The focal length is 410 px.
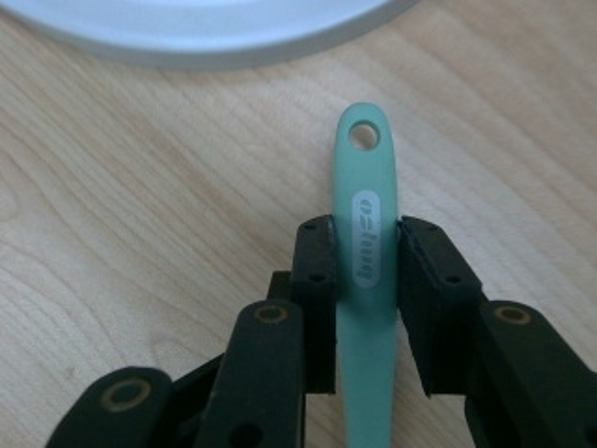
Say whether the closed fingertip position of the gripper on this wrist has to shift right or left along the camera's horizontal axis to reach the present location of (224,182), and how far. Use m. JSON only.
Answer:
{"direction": "left", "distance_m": 0.039}

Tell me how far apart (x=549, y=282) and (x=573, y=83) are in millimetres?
60

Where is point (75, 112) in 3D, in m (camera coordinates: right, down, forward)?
(-0.064, -0.032, 0.122)

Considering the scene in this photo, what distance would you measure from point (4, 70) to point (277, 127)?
0.260 ft

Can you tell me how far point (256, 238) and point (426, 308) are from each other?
0.058 m

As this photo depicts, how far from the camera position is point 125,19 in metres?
0.110

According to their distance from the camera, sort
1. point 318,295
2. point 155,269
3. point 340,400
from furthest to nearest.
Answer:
point 155,269 > point 340,400 > point 318,295

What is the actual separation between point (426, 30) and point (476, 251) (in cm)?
6.6

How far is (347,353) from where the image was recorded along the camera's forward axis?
0.306ft

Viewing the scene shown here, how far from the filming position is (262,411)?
0.165 feet

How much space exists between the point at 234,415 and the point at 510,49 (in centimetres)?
12.0

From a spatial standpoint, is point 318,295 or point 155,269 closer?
point 318,295

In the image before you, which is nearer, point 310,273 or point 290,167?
point 310,273

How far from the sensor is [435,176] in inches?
4.57

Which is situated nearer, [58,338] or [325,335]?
[325,335]

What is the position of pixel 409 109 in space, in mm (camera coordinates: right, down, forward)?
(33, -34, 116)

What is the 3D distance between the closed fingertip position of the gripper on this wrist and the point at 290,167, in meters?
0.032

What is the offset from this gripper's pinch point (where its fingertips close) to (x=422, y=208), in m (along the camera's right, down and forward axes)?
(0.018, -0.011, 0.005)

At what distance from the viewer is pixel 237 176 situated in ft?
0.392

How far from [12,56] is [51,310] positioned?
74 mm

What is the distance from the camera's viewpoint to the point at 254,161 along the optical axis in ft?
0.391

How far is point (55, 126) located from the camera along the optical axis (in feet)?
0.400

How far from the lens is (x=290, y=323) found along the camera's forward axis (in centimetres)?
6.7

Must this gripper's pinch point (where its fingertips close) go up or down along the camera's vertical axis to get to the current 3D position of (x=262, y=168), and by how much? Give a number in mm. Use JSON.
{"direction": "up", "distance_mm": 22}

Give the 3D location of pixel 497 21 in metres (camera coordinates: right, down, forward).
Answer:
(0.058, -0.059, 0.114)

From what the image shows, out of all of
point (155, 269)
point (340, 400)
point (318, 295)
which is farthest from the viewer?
point (155, 269)

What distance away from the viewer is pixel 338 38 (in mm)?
113
